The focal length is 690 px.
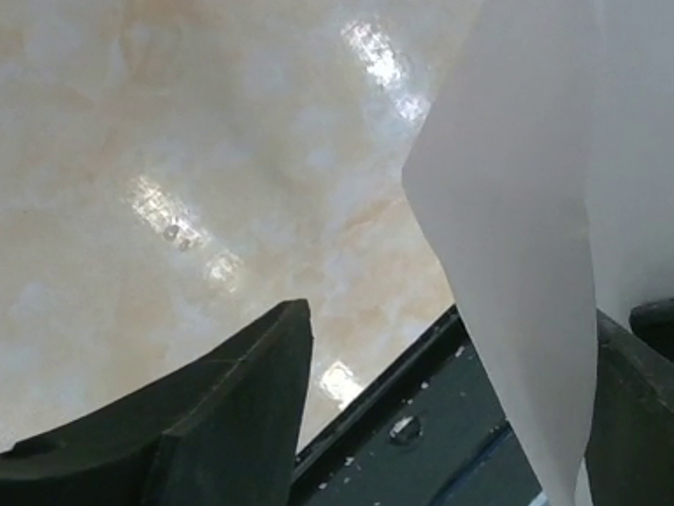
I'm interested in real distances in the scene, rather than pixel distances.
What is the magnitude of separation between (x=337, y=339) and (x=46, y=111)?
139 mm

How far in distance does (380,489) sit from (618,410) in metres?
0.238

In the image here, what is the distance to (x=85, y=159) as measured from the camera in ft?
0.757

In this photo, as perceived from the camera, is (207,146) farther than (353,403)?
No

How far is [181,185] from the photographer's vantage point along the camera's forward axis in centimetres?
24.6

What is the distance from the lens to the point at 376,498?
32.8 centimetres

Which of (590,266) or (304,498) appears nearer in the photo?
(590,266)

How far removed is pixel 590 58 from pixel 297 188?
0.164m

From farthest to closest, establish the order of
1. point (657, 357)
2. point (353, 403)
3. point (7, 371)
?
point (353, 403)
point (7, 371)
point (657, 357)

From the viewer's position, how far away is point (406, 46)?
260 mm

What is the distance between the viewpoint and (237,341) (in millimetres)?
123

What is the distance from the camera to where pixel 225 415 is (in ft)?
0.325

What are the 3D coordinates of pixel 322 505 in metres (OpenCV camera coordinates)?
(-0.006, 0.114, 0.317)

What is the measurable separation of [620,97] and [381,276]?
0.187m

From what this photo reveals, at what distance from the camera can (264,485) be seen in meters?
0.120

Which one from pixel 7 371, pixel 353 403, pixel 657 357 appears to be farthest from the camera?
pixel 353 403

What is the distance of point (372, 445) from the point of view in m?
0.319

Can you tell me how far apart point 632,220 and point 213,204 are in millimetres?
165

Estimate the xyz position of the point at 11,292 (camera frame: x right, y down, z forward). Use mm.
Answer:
(-104, 13, 236)

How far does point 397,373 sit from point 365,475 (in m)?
0.051

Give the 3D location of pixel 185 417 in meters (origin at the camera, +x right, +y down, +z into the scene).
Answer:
(-0.019, 0.021, 0.090)

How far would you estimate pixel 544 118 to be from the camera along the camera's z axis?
117 millimetres
